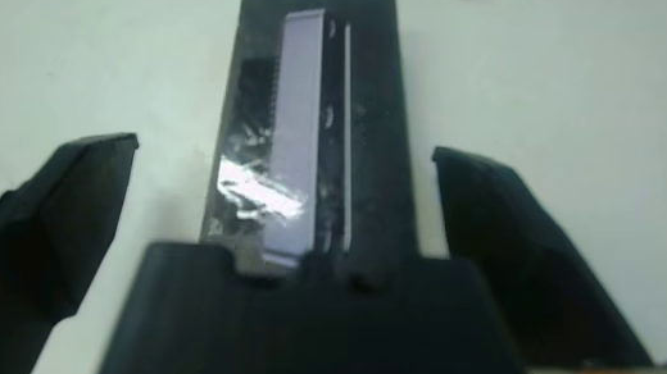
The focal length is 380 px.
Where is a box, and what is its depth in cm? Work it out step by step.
Position in the image: (311, 177)
Edges: (218, 136), (406, 132)
Span in pixels = sqrt((406 - 218)^2 + (136 - 132)^2) = 188 px
Physical span: about 5.2 cm
Distance = focal length * physical span / span in pixels = 380 * 5.2 / 188 = 10.5 cm
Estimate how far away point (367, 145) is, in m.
0.101
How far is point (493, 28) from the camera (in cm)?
15.0
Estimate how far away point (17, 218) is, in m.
0.067
